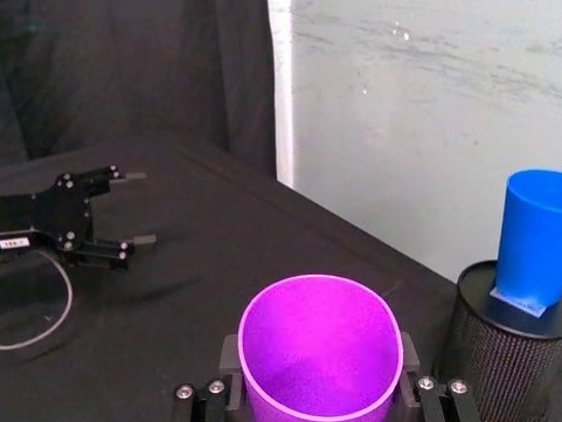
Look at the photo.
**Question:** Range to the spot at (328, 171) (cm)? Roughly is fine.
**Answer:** 105

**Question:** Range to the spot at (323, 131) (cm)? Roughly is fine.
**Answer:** 102

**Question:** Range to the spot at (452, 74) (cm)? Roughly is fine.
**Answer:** 71

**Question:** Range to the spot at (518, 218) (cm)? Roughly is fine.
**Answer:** 29

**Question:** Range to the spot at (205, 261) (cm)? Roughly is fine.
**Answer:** 53

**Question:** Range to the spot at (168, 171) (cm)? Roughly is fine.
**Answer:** 74

